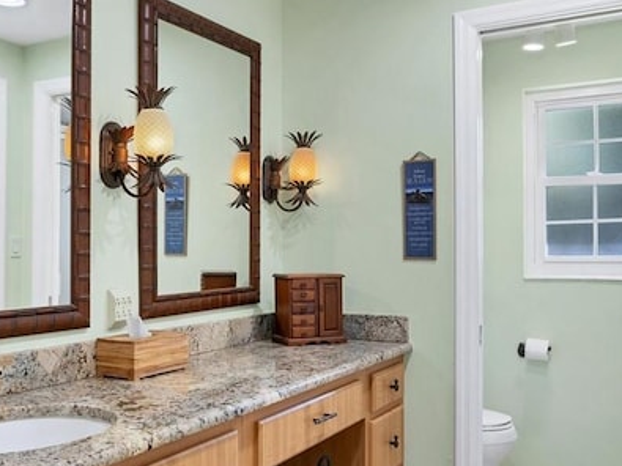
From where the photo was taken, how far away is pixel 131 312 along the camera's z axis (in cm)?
218

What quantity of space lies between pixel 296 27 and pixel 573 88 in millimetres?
1564

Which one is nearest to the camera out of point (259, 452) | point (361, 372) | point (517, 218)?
point (259, 452)

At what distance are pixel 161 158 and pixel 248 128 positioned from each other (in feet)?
2.56

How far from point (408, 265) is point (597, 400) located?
147 centimetres

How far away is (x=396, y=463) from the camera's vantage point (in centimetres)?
275

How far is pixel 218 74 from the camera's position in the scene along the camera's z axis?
2.71m

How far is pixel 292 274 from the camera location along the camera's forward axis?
2.85 metres

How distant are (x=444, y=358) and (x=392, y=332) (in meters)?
0.23

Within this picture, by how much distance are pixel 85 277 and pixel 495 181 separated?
2.57m

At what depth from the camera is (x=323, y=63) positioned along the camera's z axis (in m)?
3.08

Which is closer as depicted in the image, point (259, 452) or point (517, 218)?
point (259, 452)

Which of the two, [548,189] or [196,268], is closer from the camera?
[196,268]

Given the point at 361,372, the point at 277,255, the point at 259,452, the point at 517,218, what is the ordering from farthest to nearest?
the point at 517,218 > the point at 277,255 > the point at 361,372 > the point at 259,452

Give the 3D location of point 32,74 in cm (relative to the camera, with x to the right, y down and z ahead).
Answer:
(-78, -44, 186)

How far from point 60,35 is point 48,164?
38 cm

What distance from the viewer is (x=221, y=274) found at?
2.69m

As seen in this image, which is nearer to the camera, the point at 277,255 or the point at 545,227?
the point at 277,255

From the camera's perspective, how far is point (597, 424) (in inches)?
143

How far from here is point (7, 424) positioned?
154 cm

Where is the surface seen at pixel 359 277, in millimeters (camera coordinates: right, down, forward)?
(206, 193, 2975)

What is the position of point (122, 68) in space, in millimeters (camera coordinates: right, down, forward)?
(-616, -538, 2195)

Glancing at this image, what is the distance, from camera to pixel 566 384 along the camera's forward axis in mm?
3693
